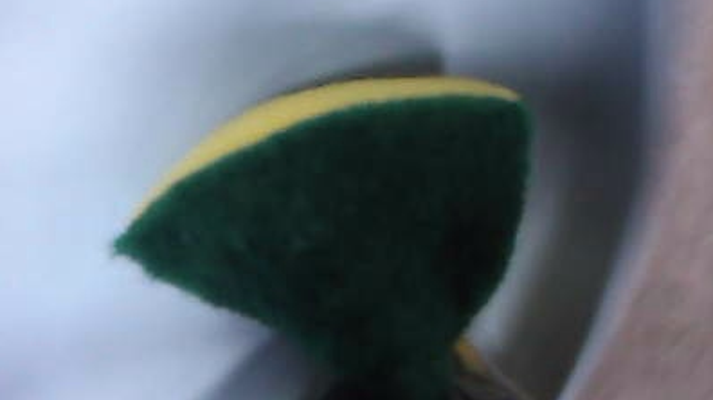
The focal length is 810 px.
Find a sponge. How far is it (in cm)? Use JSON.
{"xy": [348, 215], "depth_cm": 13.4}
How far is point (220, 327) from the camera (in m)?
0.20
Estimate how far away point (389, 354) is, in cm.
11.9
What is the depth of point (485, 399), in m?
0.11
